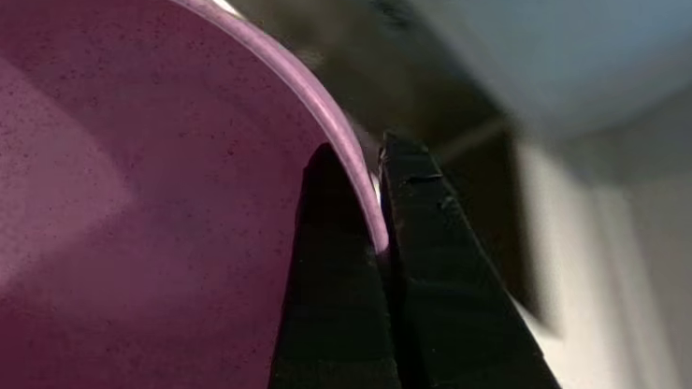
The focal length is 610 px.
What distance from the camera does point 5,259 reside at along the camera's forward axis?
155mm

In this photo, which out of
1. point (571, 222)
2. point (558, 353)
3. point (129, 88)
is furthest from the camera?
point (571, 222)

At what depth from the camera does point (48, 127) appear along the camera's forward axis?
0.488 feet

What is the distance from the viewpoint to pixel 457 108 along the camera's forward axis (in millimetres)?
995

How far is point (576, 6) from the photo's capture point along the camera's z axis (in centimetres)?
103.8

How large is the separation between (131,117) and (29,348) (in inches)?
2.58

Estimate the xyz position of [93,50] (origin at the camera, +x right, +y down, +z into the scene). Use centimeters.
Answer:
(-5.9, -3.3, 13.7)

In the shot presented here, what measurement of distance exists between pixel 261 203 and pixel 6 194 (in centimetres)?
6.5

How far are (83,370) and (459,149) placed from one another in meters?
0.872

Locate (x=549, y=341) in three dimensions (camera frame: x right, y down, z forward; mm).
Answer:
(218, 159, 671)

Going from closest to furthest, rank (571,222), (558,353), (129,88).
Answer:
1. (129,88)
2. (558,353)
3. (571,222)

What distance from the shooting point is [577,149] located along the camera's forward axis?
108.7 centimetres

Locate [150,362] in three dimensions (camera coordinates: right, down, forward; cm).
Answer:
(-5.3, 4.5, 16.3)

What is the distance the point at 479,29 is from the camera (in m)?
1.091

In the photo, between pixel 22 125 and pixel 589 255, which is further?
pixel 589 255

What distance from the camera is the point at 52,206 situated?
157mm

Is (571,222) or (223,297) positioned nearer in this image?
(223,297)

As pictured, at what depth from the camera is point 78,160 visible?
0.508 ft

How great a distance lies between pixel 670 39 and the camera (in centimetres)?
105.5

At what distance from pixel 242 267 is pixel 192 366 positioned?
30 millimetres

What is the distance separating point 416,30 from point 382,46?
60 millimetres

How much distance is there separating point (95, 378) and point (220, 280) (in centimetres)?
4.1
